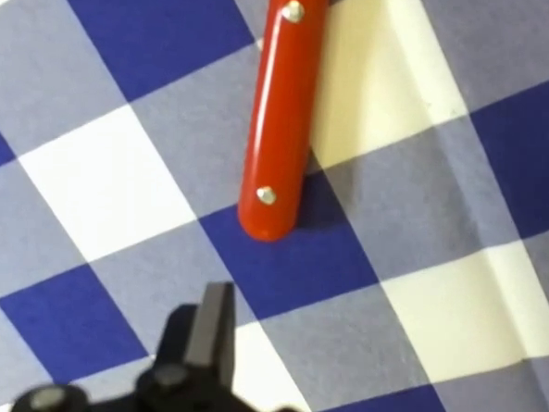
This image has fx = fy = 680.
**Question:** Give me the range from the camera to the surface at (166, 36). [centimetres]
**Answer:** Roughly 19.7 centimetres

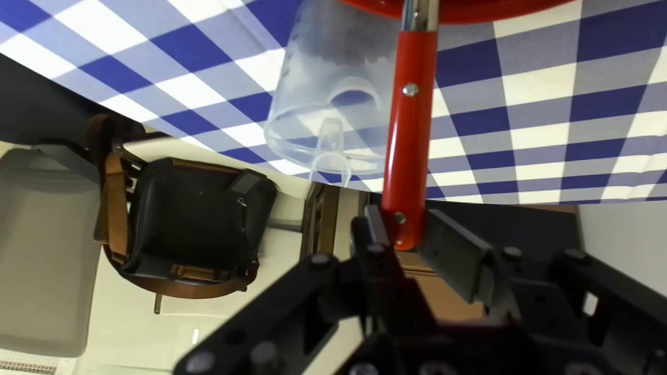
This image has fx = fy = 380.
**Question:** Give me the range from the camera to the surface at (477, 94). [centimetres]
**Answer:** Roughly 30.4 centimetres

